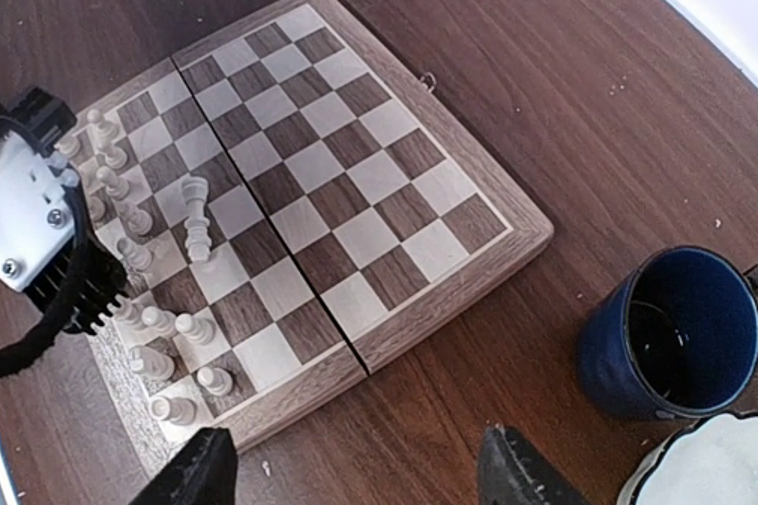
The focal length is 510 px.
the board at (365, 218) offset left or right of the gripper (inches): right: 0.3
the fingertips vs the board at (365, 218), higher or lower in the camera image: lower
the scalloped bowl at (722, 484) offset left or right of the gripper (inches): right: 8.3
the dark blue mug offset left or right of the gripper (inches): right: 7.9
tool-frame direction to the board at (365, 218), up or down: down
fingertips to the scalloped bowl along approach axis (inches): 2.1
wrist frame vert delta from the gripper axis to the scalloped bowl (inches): down: 5.9
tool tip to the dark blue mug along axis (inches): 5.5
